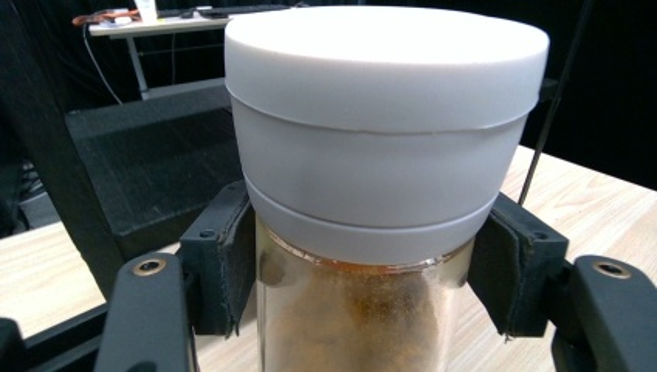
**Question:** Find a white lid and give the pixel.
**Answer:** (385, 93)

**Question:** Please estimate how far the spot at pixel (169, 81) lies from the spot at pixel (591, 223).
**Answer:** Somewhere around 2039 millimeters.

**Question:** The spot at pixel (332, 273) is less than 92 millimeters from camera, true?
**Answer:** yes

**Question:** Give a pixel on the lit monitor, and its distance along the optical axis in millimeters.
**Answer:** There isn't a lit monitor in this view.

